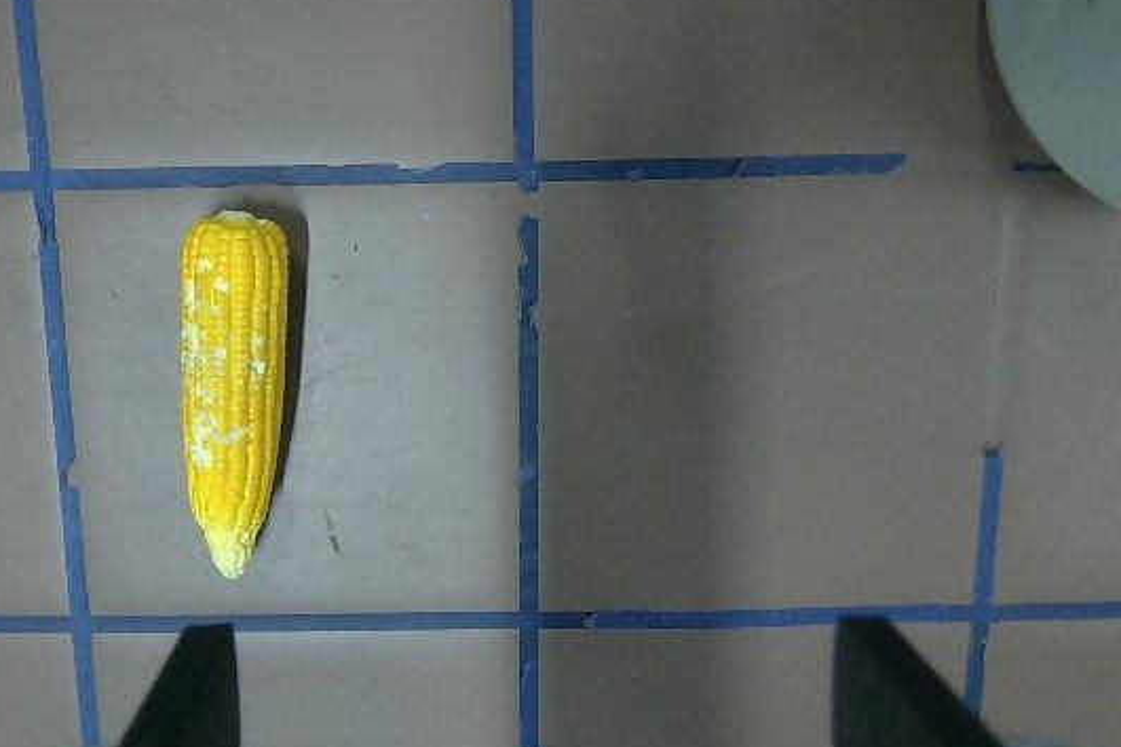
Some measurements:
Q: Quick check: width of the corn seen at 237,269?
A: around 4.5cm
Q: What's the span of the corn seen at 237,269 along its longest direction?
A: around 18.2cm
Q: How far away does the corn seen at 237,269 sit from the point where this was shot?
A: around 44.3cm
